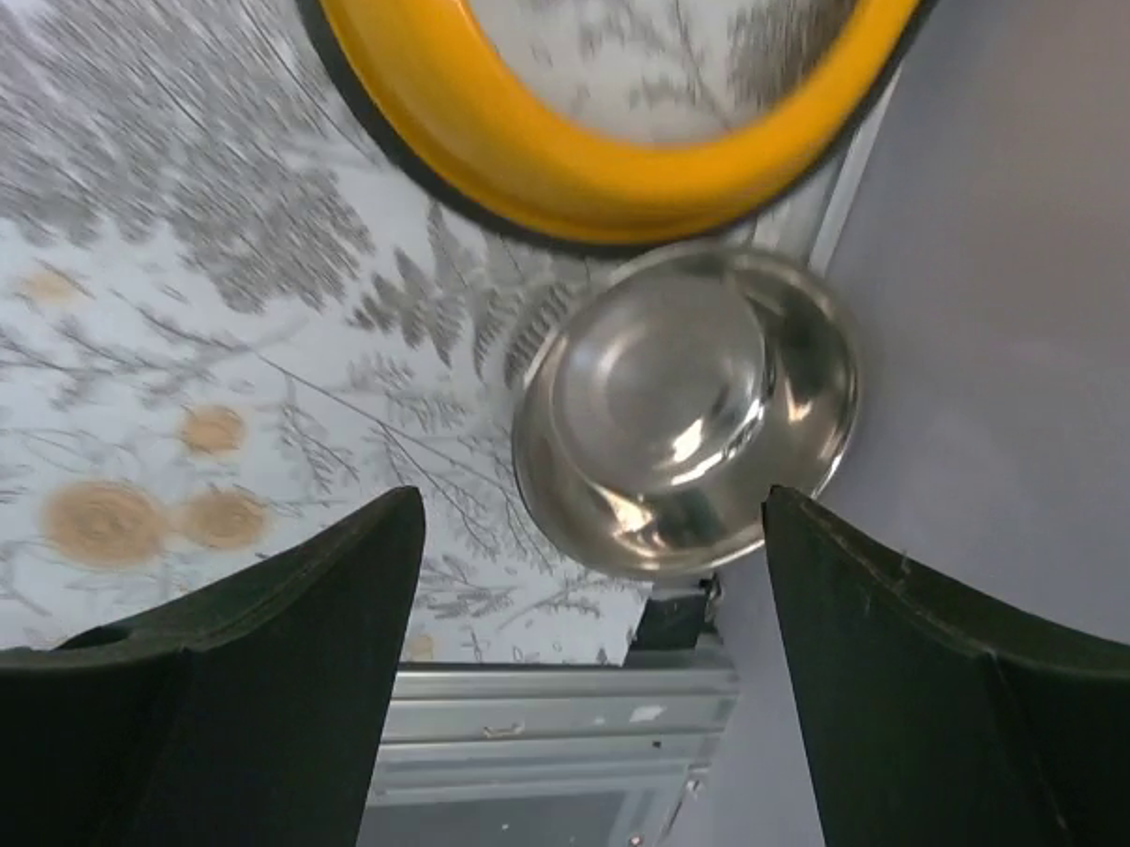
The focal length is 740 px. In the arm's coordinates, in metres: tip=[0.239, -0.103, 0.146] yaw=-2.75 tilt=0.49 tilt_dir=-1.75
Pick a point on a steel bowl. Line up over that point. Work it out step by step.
Steel bowl: pixel (698, 388)
Spot straight below the gripper: (492, 292)
Error right in the image: about 0.080 m
Error up in the image: about -0.046 m
Image right, in the arm's axes = (cos(yaw), sin(yaw)) = (cos(-2.75), sin(-2.75)) = (-0.924, -0.382)
Image up, in the arm's axes = (-sin(yaw), cos(yaw)) = (0.382, -0.924)
Move = error right * image right + error up * image up = 0.080 * (-0.924, -0.382) + (-0.046) * (0.382, -0.924) = (-0.091, 0.012) m
New position = tip + move = (0.239, -0.103) + (-0.091, 0.012) = (0.148, -0.091) m
Length of the move = sqrt((-0.091)^2 + 0.012^2) = 0.092 m
Lined up already (within 0.02 m)? 0.092 >= 0.02, so no
